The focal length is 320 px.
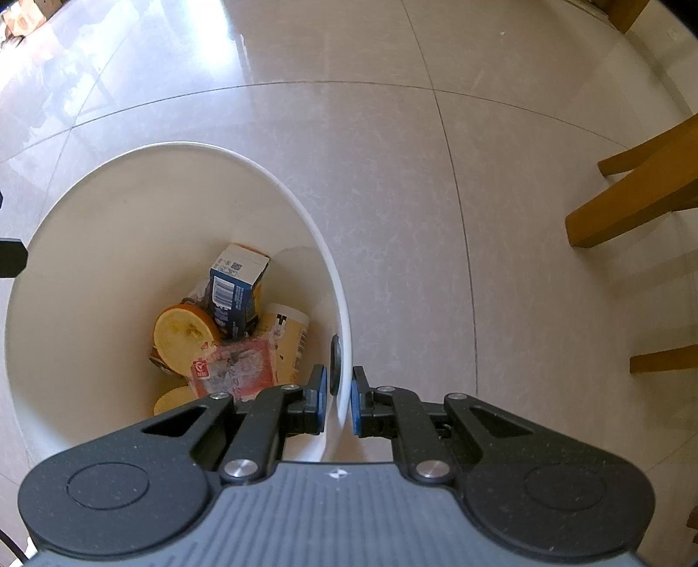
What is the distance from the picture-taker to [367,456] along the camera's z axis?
0.348 m

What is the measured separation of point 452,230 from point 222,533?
18.25 inches

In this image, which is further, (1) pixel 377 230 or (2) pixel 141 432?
(1) pixel 377 230

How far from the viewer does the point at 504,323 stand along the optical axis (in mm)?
426

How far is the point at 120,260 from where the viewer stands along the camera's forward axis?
0.210 m

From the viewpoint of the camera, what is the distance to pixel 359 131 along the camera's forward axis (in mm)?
461

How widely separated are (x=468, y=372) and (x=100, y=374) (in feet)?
1.396

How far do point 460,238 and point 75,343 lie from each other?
478 millimetres

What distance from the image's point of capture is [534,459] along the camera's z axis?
0.186 ft

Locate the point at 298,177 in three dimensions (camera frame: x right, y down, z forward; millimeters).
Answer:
(-71, -189, 440)

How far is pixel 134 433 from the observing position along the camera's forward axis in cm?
6.3

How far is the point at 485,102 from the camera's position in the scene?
0.499 m

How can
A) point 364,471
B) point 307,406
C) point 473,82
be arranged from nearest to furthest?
point 364,471 < point 307,406 < point 473,82

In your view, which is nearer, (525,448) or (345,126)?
(525,448)

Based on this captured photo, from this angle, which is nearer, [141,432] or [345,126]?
[141,432]

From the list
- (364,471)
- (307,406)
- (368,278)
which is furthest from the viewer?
(368,278)

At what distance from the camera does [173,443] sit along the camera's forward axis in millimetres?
62

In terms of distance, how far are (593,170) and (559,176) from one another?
5.36 inches

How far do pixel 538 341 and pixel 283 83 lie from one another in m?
0.613

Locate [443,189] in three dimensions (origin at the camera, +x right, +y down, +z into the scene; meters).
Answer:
(0.148, -0.180, 0.455)

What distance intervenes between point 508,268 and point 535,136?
0.317 m

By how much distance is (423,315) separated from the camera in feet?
1.375

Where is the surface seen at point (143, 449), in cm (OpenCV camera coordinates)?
(-4.7, 3.2, 5.8)
